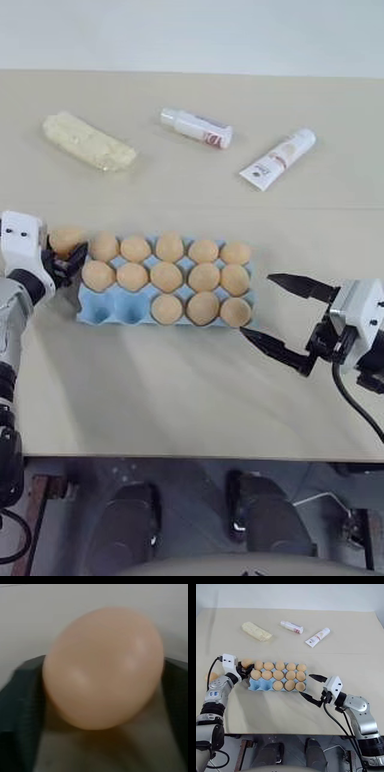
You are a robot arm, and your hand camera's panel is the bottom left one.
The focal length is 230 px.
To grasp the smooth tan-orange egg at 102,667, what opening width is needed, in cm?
About 4.7 cm
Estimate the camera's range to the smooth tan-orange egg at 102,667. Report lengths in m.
About 0.073 m
